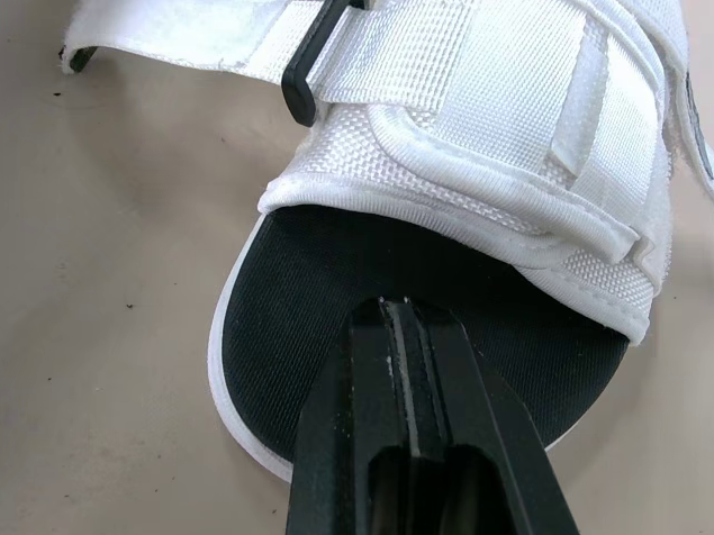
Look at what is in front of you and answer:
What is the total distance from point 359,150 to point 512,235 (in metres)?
0.03

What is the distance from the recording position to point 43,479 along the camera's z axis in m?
0.08

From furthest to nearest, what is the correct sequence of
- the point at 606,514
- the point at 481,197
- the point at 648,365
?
the point at 648,365, the point at 606,514, the point at 481,197

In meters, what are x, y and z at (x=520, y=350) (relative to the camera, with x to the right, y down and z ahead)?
(0.038, 0.019, 0.102)

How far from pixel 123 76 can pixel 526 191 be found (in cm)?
11.8

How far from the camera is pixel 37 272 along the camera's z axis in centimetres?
9.7

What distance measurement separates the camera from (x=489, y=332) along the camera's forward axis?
0.337ft

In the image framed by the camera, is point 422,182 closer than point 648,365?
Yes

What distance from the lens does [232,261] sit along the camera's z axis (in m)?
0.11

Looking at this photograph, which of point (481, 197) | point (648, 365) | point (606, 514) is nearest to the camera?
point (481, 197)

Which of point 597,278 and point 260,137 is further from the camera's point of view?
point 260,137

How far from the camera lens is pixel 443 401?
0.06 m

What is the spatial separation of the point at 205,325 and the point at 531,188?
0.07m

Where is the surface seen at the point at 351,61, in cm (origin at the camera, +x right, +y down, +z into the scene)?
(-0.1, -3.9, 8.3)

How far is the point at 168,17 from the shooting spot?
10.0 centimetres

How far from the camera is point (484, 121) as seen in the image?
0.254ft

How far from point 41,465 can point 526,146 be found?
107 millimetres

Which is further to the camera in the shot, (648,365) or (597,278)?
(648,365)

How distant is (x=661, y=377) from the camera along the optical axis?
0.387 ft

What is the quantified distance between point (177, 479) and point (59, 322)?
0.04 meters

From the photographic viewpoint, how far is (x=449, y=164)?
0.08 metres

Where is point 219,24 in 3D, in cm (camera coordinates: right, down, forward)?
(-3.0, -5.3, 9.5)
